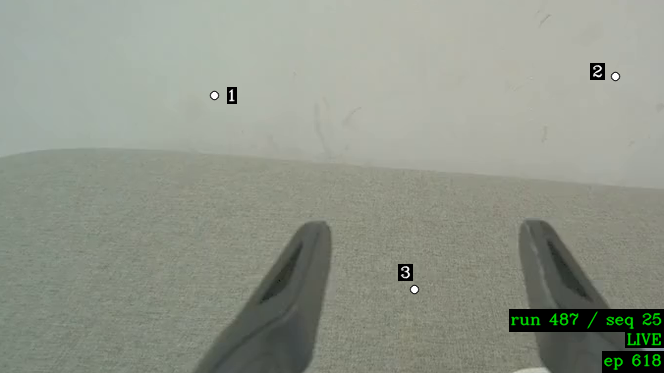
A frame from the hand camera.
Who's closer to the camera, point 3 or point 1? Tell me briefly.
Point 3, by the look of it.
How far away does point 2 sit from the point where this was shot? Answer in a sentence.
That's 48.8 centimetres.
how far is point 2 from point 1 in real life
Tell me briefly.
Just about 46.5 centimetres.
